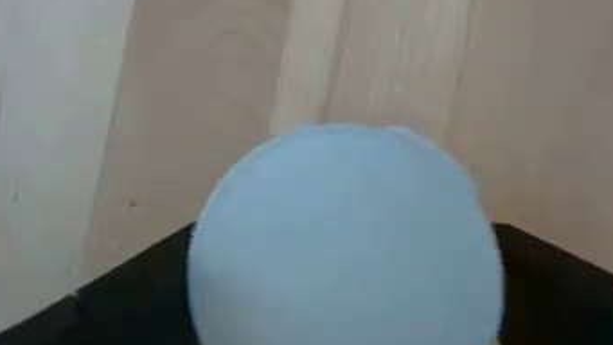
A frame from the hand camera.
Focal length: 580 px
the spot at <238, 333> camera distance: 0.08 m.
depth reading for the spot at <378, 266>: 0.08 m.
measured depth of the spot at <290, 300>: 0.08 m.
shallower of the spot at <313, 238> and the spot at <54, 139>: The spot at <313, 238>.
